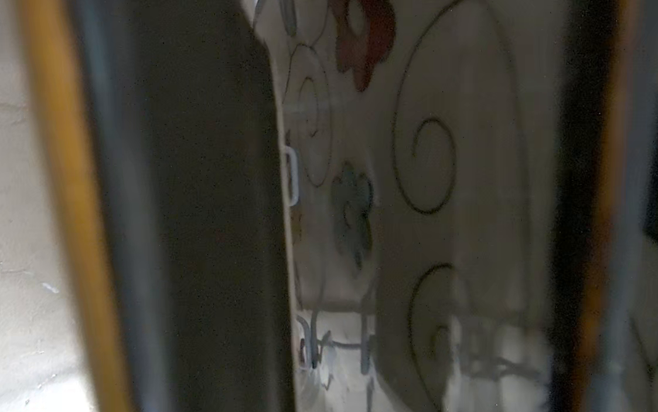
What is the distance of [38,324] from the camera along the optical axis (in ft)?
0.59

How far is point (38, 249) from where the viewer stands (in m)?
0.18

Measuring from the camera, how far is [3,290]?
16.7 cm

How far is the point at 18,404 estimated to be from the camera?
17.5 cm

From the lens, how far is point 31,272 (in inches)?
6.95
